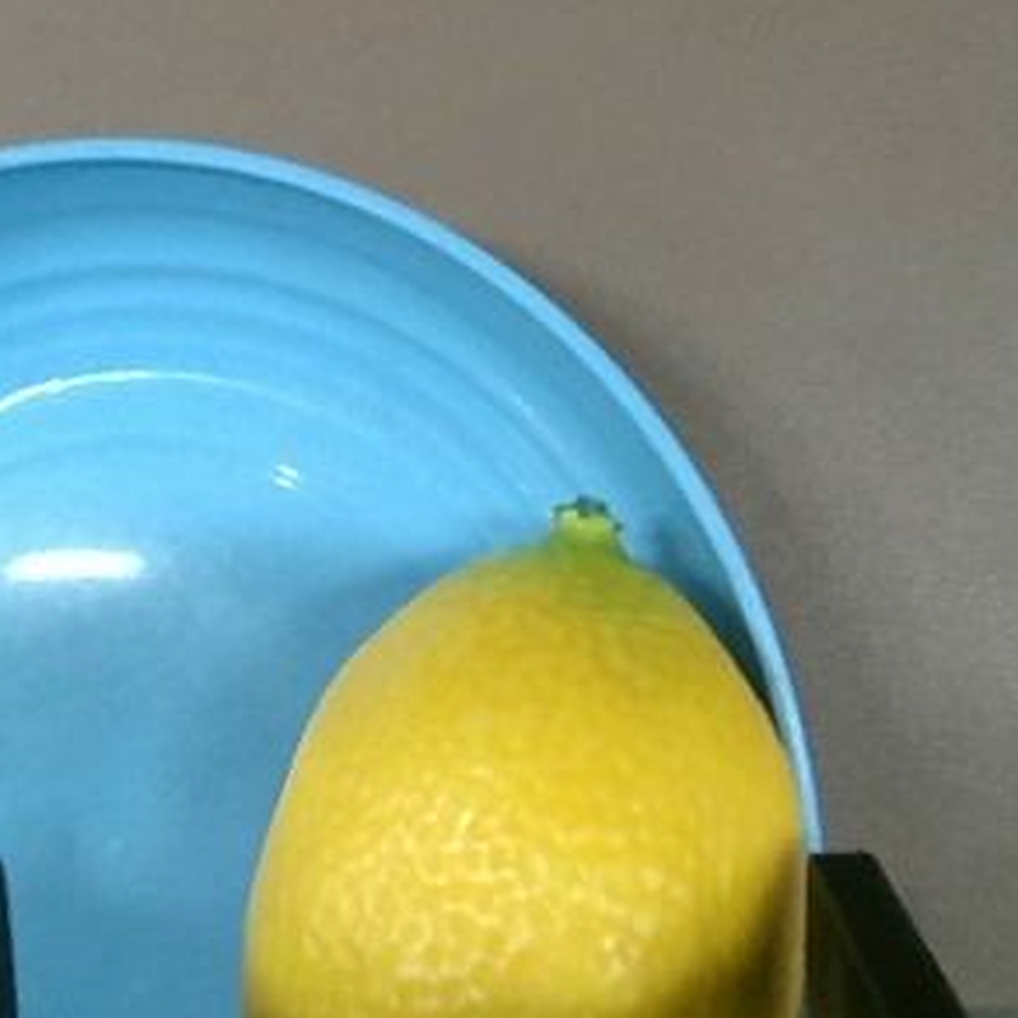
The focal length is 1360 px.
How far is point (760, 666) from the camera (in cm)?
16.4
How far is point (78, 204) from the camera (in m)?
0.184
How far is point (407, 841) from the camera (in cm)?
13.7
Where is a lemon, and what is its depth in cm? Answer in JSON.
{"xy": [529, 918], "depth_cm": 13.2}
